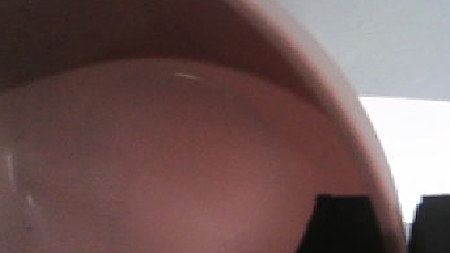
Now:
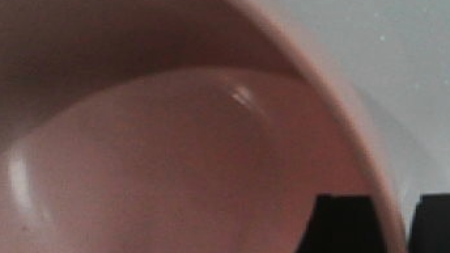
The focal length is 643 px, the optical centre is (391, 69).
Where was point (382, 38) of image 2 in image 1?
[285, 2]
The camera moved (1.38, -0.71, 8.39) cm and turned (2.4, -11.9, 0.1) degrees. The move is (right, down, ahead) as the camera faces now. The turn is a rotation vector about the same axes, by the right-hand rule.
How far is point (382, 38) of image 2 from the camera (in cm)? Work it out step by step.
Same point in image 1: (285, 2)
Lens distortion: small
Without the rotation = (285, 2) rotated by (-2.4, 11.9, -0.1) degrees = (420, 30)
Shift in x = 420 - 382 = 38 px
Pixels from centre = 420 - 391 = 29 px
Depth = (focal length · move right - pixels from centre · move ahead) / shift = (643 · 1.38 - 29 · 8.39) / 38 = (887.34 - 243.31) / 38 = 644.03 / 38 = 16.9 cm
